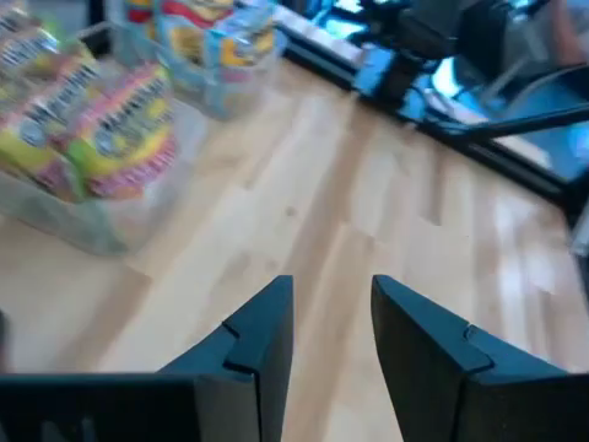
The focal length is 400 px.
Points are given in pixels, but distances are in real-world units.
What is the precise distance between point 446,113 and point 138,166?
0.605 metres

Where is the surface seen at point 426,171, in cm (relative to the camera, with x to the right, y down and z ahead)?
(20.7, -7.8, 62.4)

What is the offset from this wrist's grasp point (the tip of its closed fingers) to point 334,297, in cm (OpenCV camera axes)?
(2.9, 5.6, 28.5)

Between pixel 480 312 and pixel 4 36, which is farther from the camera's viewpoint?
pixel 480 312

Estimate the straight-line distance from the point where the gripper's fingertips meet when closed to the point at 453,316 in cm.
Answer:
3.7

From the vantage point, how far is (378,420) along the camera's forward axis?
32.8 centimetres

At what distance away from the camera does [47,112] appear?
0.288 metres

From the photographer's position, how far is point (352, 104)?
2.224 feet

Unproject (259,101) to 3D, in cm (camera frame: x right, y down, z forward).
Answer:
(-5.1, -17.3, 57.7)

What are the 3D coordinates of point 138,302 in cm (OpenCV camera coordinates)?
(-12.6, 6.6, 32.0)

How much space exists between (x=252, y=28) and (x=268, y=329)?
0.477 meters

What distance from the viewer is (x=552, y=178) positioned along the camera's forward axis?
74.1 centimetres

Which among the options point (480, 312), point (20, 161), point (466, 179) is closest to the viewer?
point (20, 161)

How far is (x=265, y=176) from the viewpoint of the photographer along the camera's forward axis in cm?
47.5

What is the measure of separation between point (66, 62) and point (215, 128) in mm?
193

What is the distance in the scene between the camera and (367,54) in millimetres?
754

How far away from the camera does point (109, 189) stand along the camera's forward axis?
292mm

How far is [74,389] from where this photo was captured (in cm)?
3.5

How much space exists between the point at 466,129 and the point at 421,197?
0.710 ft

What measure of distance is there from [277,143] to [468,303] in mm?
308

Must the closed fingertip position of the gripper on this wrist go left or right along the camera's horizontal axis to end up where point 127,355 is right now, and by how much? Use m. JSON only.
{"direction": "left", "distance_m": 0.134}

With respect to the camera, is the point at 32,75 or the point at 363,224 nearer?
the point at 32,75

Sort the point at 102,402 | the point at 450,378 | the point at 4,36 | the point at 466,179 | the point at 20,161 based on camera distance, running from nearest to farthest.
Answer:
1. the point at 102,402
2. the point at 450,378
3. the point at 20,161
4. the point at 4,36
5. the point at 466,179

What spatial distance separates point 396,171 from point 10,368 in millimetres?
507

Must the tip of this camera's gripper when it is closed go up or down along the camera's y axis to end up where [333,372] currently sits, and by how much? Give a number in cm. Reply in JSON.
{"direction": "down", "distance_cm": 11.1}

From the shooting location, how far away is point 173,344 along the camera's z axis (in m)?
0.308

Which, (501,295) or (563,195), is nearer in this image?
(501,295)
